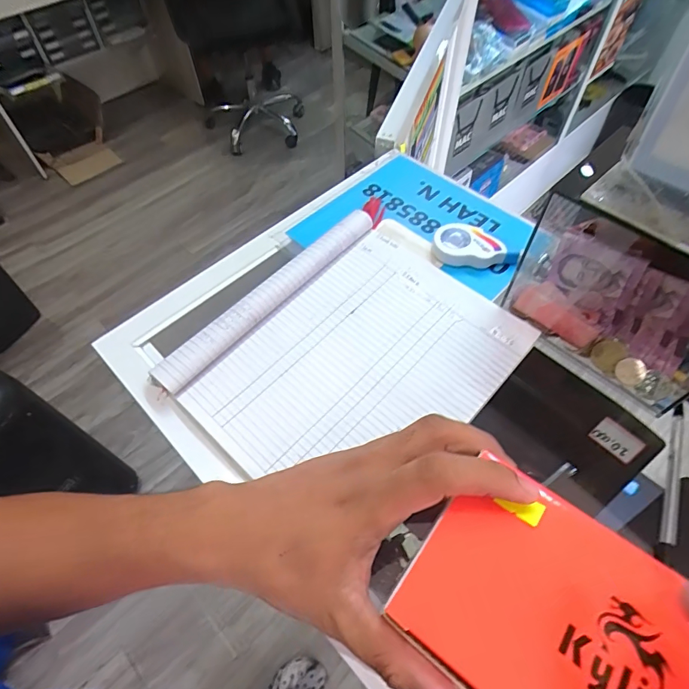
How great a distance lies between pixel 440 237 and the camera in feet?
1.422

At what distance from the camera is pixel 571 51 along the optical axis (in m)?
1.316

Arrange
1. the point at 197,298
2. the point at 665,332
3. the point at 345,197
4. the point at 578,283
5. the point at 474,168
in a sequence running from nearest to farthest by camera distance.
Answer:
the point at 665,332, the point at 578,283, the point at 197,298, the point at 345,197, the point at 474,168

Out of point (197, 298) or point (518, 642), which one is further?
point (197, 298)

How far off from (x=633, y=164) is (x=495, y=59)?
39.38 inches

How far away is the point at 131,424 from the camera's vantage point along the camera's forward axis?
145.1cm

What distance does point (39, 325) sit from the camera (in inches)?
62.10

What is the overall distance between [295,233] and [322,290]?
0.099 metres

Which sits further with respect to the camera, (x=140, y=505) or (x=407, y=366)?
(x=407, y=366)

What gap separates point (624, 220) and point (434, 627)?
253mm

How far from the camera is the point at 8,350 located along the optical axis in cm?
153.9

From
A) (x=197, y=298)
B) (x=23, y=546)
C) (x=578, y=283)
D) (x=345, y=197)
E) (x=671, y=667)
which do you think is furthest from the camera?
(x=345, y=197)

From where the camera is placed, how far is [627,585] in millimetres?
196

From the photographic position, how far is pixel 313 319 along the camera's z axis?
1.266ft

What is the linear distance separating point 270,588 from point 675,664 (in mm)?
180

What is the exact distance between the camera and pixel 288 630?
115.6 centimetres

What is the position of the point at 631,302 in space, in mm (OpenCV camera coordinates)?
(226, -33, 343)

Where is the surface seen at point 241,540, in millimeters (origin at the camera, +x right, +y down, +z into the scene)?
(-55, 105, 233)

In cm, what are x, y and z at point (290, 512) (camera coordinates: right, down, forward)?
(-2.8, 8.9, 23.0)

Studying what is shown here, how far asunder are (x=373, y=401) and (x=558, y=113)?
1802 millimetres

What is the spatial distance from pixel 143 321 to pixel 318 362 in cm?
17.0

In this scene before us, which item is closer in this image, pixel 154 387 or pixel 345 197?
pixel 154 387

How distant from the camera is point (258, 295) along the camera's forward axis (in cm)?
38.5
